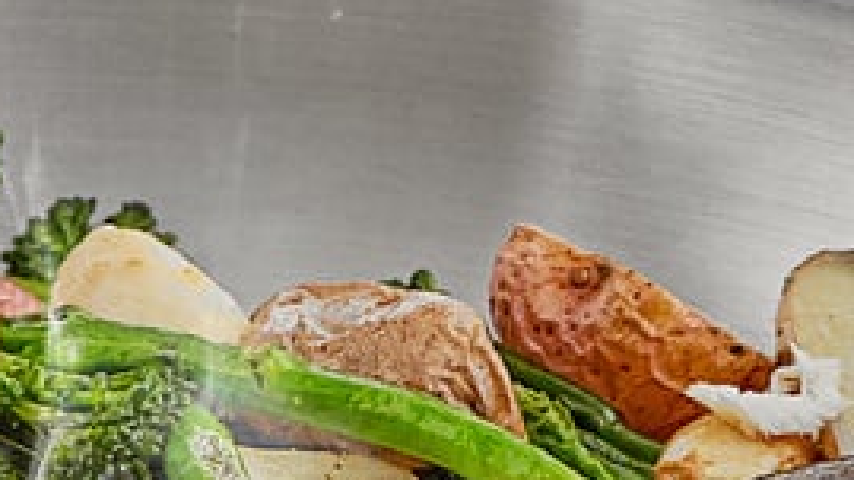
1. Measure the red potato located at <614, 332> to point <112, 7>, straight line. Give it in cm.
~12.4 centimeters
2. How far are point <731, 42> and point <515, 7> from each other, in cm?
~3.9 centimeters
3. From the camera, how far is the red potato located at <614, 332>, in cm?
~81.7 centimeters
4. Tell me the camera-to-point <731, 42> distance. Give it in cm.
~87.1 centimeters
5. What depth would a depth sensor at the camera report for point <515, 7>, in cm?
~88.7 centimeters
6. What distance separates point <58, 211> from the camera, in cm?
~87.1 centimeters
